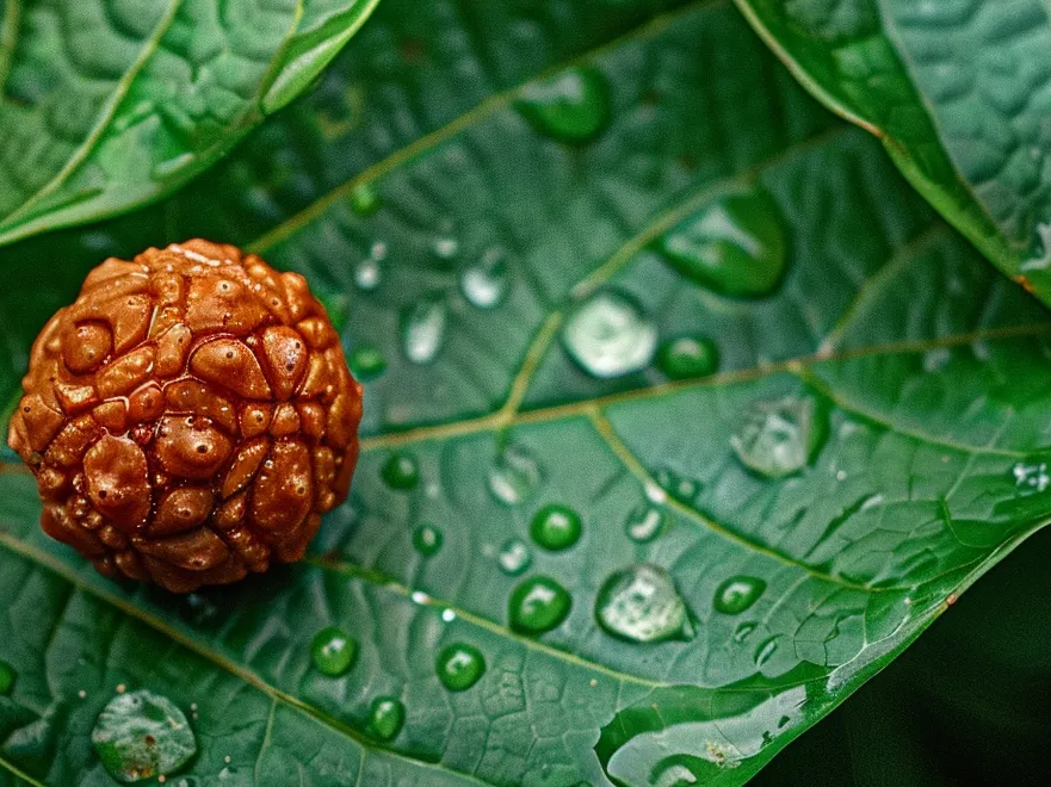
[request] distance camera the brown seed bead seen at (186, 416)
Use meters. No need to be exact.
[reply] Roughly 0.09 meters.
[request] 0.3 meters — is point (845, 217) closer than that to the camera?
[reply] Yes.
[request] At what distance from the camera does the water droplet seen at (731, 245) appear in meters? No need to be exact.
[reply] Roughly 0.10 meters.
[request] How far is point (906, 477) from me, looking through this camera in meters? No need to be exact.
[reply] Roughly 0.10 meters.
[request] Point (310, 587) is less than 0.2 meters from camera, true?
[reply] Yes.
[request] Distance of point (420, 655) from the lens in meters? No need to be exact.
[reply] Roughly 0.10 meters.
